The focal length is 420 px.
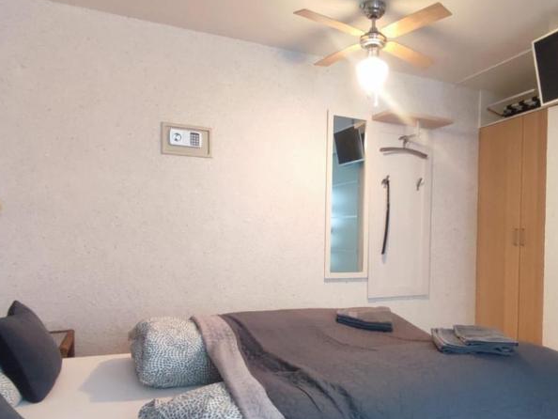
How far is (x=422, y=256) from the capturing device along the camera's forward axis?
3.52 meters

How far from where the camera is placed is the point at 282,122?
3.28 m

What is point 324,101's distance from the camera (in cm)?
339

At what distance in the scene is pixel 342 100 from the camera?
344cm

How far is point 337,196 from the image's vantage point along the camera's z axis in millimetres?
3413

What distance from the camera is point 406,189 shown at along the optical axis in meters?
3.54

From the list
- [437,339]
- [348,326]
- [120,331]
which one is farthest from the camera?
[120,331]

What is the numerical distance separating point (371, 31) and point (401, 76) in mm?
1274

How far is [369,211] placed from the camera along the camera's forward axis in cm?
345

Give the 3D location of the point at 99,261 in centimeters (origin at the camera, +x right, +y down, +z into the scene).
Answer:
(-111, 35, 286)

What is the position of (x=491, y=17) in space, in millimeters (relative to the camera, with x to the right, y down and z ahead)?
(1352, -1204, 2595)

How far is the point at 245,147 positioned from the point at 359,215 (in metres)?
1.07

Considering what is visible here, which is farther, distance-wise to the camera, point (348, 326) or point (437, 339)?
point (348, 326)

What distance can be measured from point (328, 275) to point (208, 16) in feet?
6.39

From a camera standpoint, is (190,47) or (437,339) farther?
(190,47)

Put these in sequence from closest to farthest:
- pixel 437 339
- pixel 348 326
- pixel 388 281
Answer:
1. pixel 437 339
2. pixel 348 326
3. pixel 388 281

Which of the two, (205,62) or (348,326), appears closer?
(348,326)

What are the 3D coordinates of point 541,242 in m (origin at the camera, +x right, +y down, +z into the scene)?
(2.01, 0.25, 2.89)

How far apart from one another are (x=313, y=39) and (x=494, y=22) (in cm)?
122

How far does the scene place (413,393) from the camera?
1.03 metres

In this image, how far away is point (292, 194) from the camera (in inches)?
128

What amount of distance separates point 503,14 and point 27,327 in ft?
9.77

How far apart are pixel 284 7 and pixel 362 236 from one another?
67.8 inches
